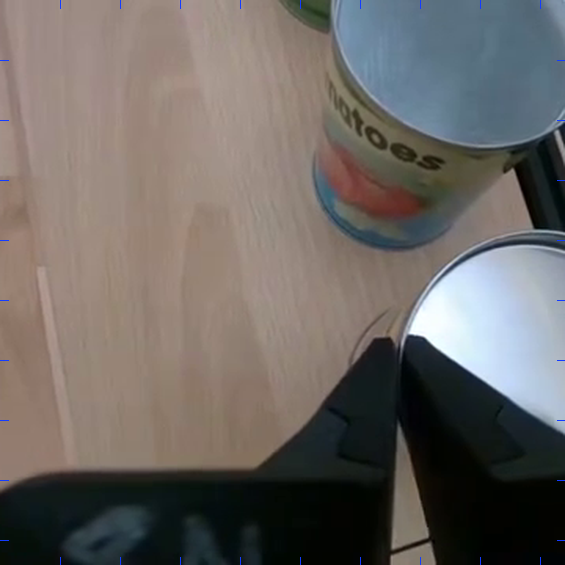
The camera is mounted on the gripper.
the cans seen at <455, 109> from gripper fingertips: 2.5 inches
